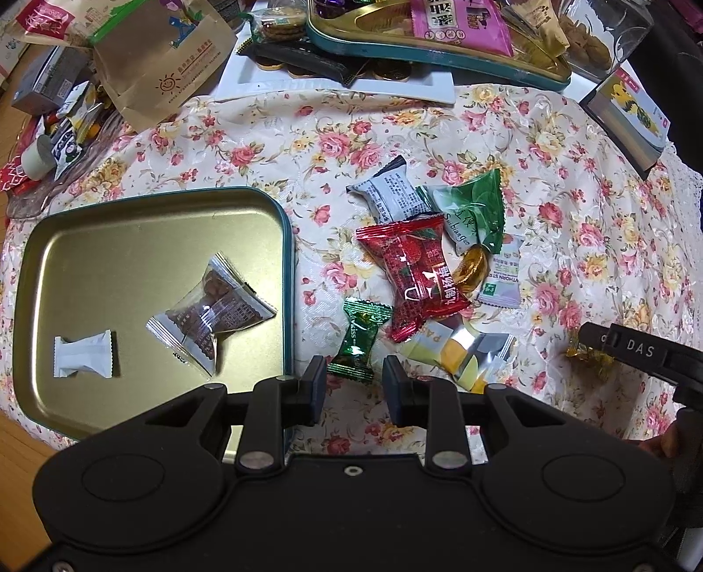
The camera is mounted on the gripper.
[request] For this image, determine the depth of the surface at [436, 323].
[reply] The depth of the surface at [436, 323] is 235mm.
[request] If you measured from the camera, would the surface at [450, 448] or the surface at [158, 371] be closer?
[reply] Of the surface at [450, 448] and the surface at [158, 371], the camera is closer to the surface at [450, 448].
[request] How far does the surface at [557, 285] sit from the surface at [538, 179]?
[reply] The estimated distance from the surface at [557, 285] to the surface at [538, 179] is 102mm.
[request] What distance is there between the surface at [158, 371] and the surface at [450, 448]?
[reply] Between the surface at [158, 371] and the surface at [450, 448], the distance is 250mm.
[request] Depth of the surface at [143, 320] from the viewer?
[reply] Looking through the camera, the surface at [143, 320] is about 238mm away.
